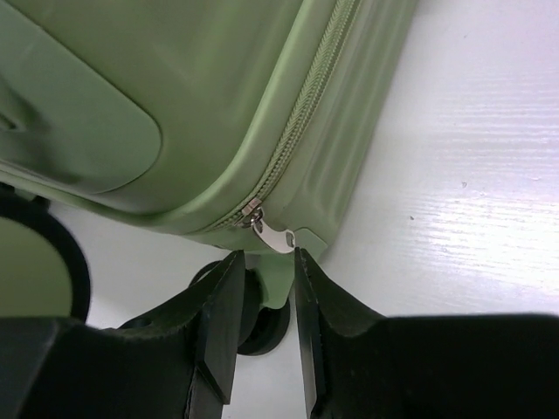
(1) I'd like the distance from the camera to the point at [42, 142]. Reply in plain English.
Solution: Roughly 0.093 meters.
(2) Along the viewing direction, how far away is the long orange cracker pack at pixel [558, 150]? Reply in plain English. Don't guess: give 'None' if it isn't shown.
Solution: None
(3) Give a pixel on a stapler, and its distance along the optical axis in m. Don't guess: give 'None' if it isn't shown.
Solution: None
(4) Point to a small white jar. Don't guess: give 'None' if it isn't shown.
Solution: None
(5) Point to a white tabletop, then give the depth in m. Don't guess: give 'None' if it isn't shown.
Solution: [472, 175], 0.213 meters
